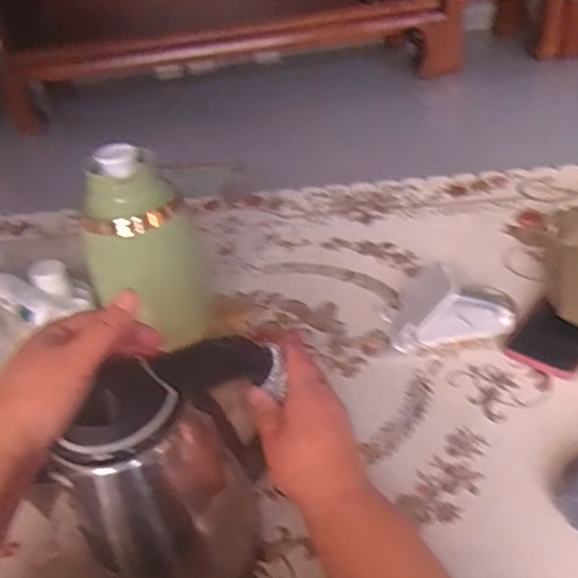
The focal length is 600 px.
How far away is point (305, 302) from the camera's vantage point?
2.496 feet

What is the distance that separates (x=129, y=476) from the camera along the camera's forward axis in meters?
0.38

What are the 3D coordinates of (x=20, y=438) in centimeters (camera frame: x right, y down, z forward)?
(-15.8, 8.8, 35.3)

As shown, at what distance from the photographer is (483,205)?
2.965 feet

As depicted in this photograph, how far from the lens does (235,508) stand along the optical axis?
50.3cm

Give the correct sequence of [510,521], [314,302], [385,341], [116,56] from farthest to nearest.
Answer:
[116,56], [314,302], [385,341], [510,521]

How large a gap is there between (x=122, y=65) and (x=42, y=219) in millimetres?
1828

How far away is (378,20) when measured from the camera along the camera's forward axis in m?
2.60

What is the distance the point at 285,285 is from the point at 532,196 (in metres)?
0.41

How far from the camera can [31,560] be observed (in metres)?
0.51

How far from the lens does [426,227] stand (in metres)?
0.87

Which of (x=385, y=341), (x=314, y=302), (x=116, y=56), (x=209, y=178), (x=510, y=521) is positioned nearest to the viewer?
(x=510, y=521)

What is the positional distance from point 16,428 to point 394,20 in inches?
104.44

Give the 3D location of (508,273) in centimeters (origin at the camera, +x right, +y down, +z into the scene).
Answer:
(28.0, -1.9, 76.8)

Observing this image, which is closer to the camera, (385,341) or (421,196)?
(385,341)

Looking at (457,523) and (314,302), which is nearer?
(457,523)

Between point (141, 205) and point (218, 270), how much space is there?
22.5 centimetres

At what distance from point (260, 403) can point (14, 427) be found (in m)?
0.19

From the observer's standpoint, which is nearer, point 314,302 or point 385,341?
point 385,341

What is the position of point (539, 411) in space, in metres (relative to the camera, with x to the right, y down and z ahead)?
(0.243, 0.119, 0.585)

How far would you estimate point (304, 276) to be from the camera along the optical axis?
809mm

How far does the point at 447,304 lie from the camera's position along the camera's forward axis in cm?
64.4

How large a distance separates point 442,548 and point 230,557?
0.561 ft
